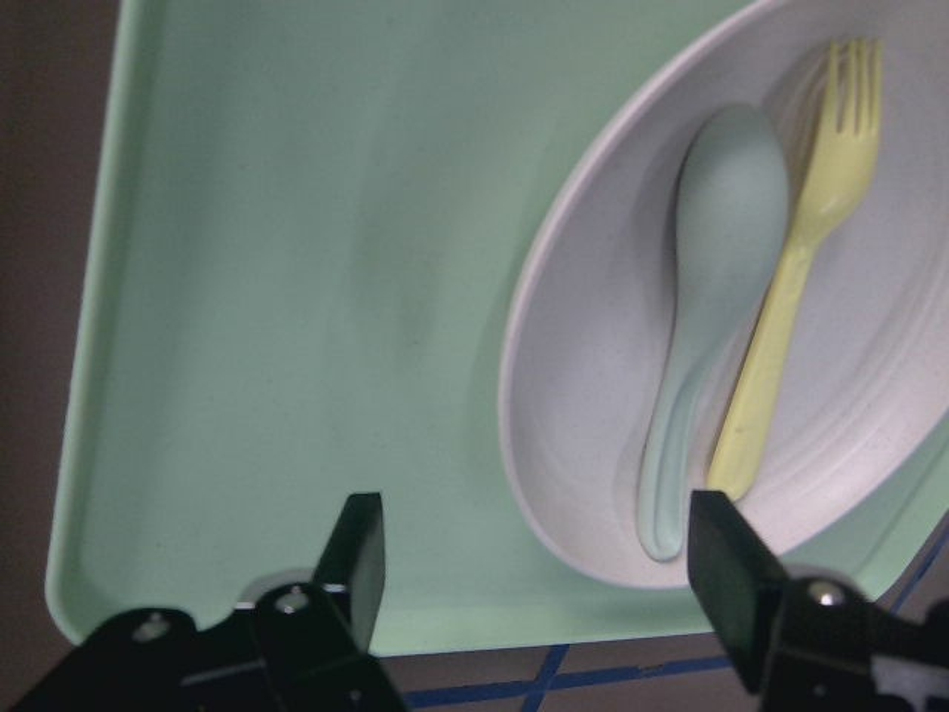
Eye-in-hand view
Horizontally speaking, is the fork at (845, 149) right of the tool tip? Yes
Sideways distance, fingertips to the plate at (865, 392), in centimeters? Should be 13.3 cm to the right.
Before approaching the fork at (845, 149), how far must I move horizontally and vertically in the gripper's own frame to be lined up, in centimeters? Move 8.8 cm to the right and 8.7 cm up.
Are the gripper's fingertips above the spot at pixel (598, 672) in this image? Yes.
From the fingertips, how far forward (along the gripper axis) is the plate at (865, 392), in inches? 4.5 in.
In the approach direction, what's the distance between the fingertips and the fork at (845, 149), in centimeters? The fork at (845, 149) is 5.6 cm ahead.
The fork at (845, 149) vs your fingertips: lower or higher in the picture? In the picture, the fork at (845, 149) appears higher than the fingertips.
